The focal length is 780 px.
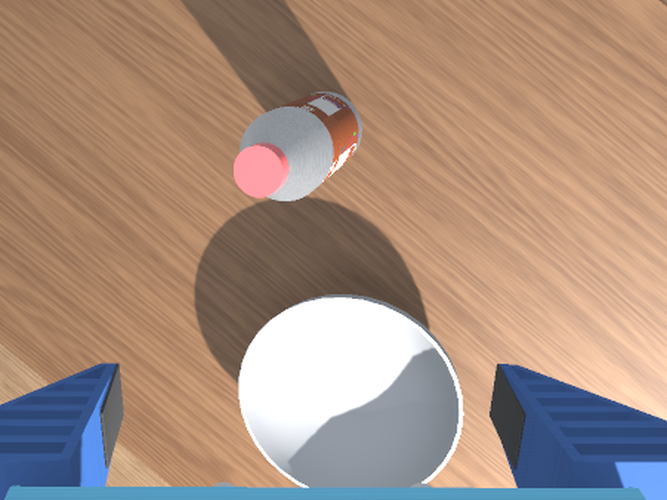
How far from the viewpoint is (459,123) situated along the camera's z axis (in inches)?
23.39

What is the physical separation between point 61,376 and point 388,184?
1.222 ft

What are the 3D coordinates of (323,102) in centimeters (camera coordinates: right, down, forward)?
(-0.8, -10.2, 55.1)

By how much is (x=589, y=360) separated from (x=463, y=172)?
6.96 inches

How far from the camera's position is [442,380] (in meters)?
0.63

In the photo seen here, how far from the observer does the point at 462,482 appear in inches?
26.62

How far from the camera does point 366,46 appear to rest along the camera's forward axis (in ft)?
1.94

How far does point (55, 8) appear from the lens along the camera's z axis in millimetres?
634

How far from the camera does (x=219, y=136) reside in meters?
0.64

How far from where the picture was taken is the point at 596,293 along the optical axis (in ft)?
2.00

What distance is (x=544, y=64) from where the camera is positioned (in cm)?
57.1

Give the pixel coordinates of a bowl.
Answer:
(351, 395)

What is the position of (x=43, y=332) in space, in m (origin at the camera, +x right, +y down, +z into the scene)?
(-0.279, 0.079, 0.726)

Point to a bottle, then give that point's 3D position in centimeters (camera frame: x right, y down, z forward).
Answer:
[298, 147], at (-2.2, -6.2, 47.3)

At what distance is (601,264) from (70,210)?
1.455 feet

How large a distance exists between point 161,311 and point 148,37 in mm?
235
